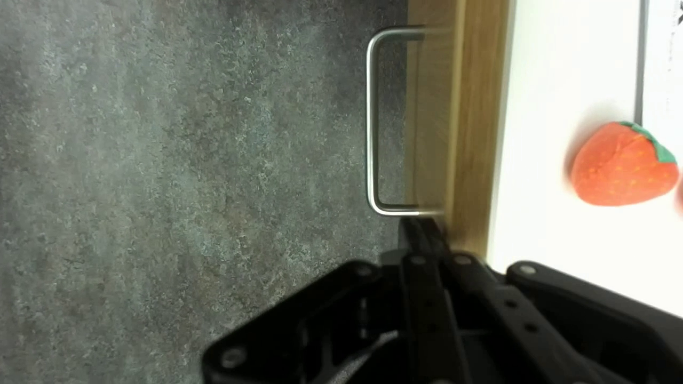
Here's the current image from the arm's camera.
* **camera range to the toy strawberry:** 9.2 inches.
* **the toy strawberry real width:** 2.1 inches.
